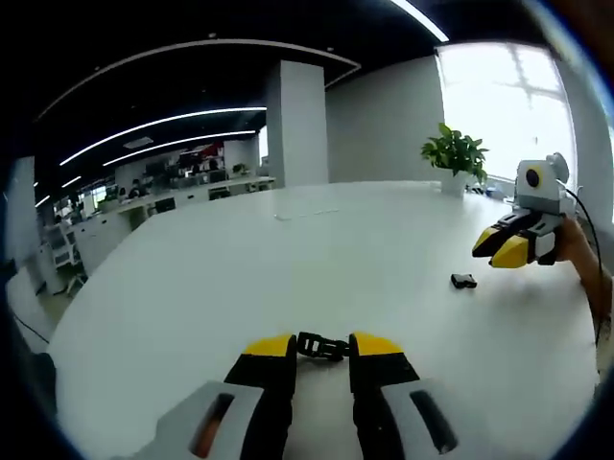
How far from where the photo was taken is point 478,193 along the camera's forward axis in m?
1.002

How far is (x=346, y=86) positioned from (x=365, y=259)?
3.811 meters

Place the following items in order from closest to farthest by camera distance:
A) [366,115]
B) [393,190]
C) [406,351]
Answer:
[406,351] < [393,190] < [366,115]

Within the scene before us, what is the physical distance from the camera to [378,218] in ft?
1.349

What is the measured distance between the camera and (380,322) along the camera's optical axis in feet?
0.472

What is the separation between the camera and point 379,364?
71 mm

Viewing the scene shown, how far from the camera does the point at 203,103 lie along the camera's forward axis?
123.20 inches

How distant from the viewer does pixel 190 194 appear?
1958 millimetres

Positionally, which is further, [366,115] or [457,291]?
[366,115]

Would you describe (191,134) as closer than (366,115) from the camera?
No

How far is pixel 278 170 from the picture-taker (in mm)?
2827

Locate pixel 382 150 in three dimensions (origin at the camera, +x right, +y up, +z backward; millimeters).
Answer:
(969, 1333, -2676)

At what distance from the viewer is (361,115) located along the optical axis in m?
2.783

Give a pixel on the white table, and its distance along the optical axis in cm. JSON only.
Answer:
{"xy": [289, 259], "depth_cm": 25.5}

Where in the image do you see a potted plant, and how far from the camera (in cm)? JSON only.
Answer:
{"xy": [455, 158], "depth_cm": 74.3}

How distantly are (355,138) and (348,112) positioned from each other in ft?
1.714

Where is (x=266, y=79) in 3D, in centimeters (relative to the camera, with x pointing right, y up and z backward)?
(-83.1, 268.9, -249.2)

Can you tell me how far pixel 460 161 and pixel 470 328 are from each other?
0.933 meters

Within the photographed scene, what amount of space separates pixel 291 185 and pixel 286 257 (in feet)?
8.867
